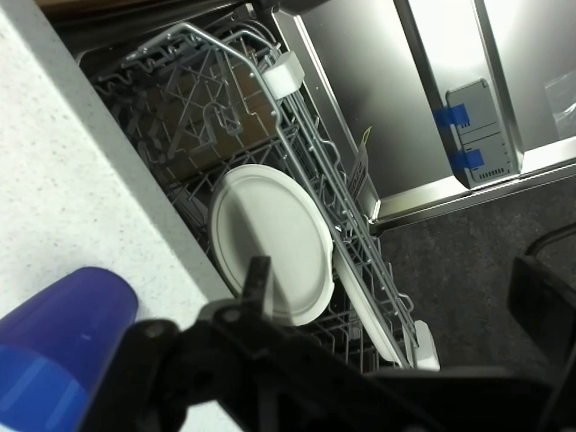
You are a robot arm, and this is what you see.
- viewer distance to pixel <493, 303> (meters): 1.280
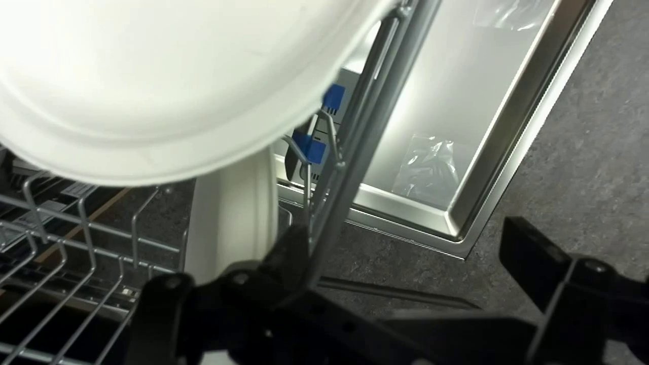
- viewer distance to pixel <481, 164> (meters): 0.653
